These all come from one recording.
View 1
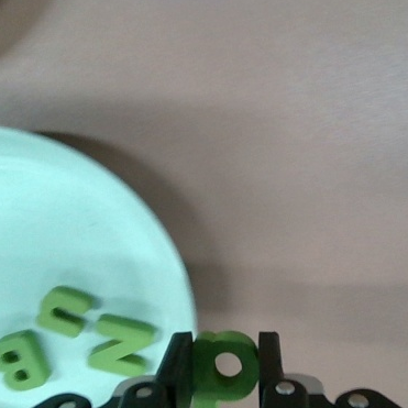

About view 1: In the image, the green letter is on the left.
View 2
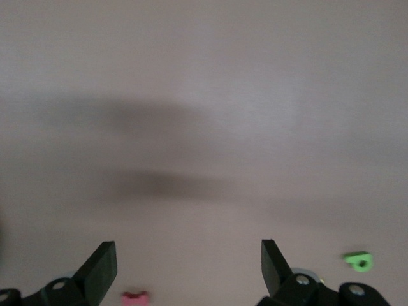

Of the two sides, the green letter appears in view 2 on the right.
